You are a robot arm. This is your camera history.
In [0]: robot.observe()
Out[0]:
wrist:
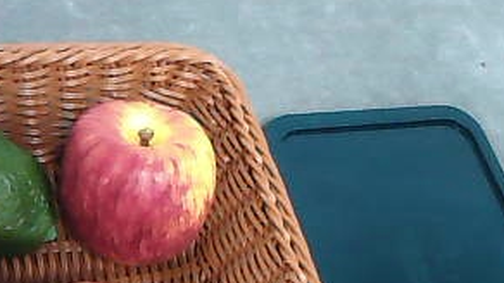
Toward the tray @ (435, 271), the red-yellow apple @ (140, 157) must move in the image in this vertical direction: down.
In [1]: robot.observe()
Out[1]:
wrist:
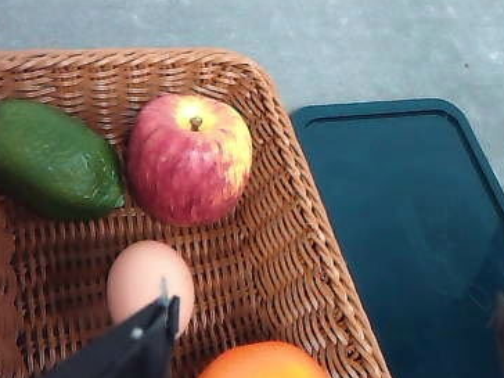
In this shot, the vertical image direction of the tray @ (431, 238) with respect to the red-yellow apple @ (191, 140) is down.
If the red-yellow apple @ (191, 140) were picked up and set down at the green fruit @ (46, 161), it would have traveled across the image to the left.
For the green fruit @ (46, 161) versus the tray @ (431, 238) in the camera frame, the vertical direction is up.
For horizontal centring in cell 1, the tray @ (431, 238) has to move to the left.
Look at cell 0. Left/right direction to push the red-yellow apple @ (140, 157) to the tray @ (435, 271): right.
